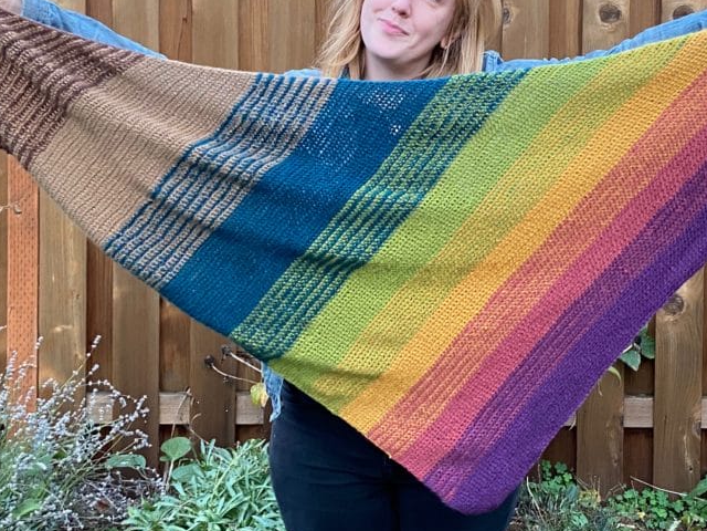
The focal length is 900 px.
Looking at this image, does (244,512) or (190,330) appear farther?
(190,330)

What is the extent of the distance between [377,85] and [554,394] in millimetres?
602

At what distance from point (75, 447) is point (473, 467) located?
173 centimetres

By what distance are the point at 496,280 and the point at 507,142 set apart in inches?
9.2

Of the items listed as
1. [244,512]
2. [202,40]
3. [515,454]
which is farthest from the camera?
[202,40]

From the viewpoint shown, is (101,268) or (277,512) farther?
(101,268)

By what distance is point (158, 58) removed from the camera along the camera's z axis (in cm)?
167

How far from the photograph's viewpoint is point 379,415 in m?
1.47

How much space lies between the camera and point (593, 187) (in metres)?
1.51

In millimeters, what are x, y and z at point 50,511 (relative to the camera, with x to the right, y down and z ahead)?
(-900, 731, 2699)

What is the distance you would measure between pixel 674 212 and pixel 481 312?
1.22 ft

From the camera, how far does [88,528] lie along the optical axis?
282cm

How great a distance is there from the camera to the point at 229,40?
3.13 m

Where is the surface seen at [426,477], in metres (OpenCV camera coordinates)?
(0.12, 0.34, 1.44)

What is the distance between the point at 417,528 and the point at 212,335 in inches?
69.8

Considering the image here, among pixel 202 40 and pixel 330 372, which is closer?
pixel 330 372

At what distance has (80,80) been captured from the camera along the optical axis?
1.63 meters

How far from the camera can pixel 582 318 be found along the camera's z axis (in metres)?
1.50

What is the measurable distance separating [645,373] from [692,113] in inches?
71.0

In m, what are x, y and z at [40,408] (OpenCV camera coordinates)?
(-0.99, 0.45, 2.89)

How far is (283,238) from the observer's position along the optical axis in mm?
1569

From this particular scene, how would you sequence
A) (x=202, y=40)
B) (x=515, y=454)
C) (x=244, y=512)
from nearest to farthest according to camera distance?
(x=515, y=454), (x=244, y=512), (x=202, y=40)

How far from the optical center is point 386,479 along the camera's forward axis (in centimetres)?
153
